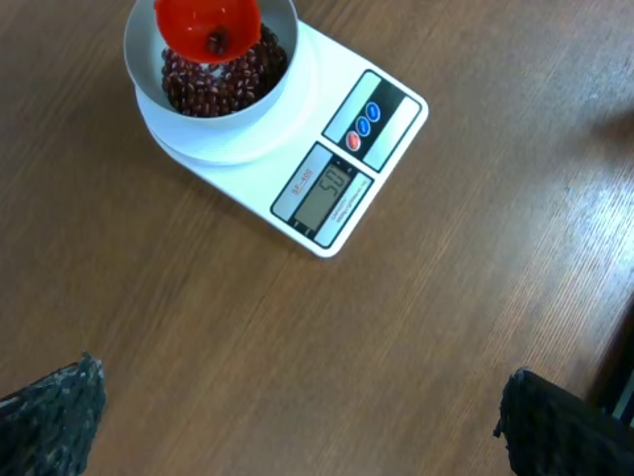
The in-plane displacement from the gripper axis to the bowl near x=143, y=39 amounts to 12 centimeters left and 7 centimeters up.
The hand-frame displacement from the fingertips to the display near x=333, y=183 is 2 centimeters right, 4 centimeters down and 25 centimeters forward.
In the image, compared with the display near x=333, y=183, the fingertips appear lower.
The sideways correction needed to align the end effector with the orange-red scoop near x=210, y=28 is 6 centimeters left.
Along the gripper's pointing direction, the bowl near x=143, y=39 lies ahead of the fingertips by 27 centimeters.
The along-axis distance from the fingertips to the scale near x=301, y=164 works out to 26 centimeters.
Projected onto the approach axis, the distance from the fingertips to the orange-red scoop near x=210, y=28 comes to 23 centimeters.
